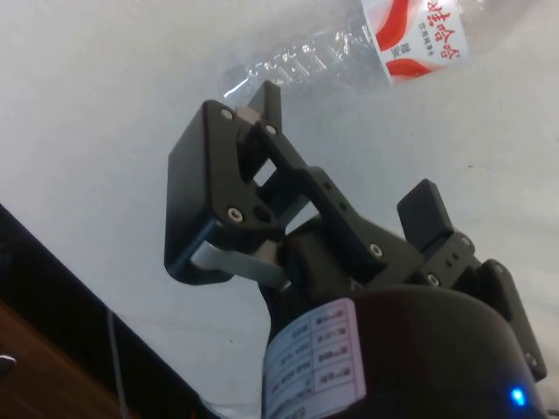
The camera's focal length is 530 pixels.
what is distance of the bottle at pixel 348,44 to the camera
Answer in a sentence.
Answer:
From where the picture was taken, the bottle at pixel 348,44 is about 14.9 in away.
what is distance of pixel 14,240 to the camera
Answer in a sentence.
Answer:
From where the picture was taken, pixel 14,240 is about 25.2 in away.
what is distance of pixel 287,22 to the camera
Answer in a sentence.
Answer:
From where the picture was taken, pixel 287,22 is about 14.7 in away.
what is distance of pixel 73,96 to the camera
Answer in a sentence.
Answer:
From where the picture was taken, pixel 73,96 is about 17.3 in away.
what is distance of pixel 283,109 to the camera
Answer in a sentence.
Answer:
From where the picture was taken, pixel 283,109 is about 16.7 in away.
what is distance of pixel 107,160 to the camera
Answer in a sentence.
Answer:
From where the picture was taken, pixel 107,160 is about 19.1 in away.
